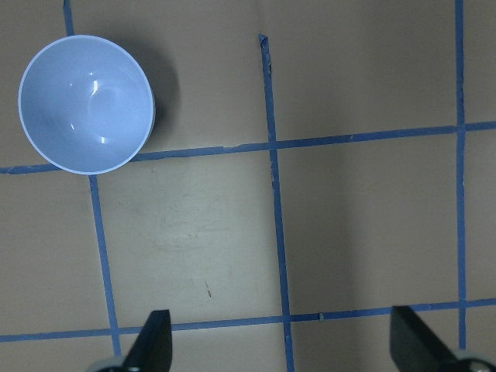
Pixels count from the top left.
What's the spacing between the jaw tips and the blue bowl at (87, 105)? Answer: 398 millimeters
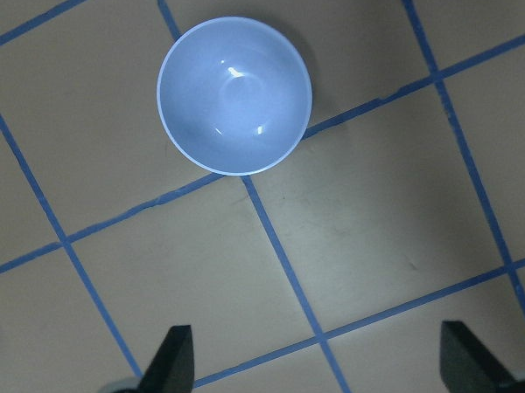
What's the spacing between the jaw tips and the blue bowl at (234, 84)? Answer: 341 millimeters
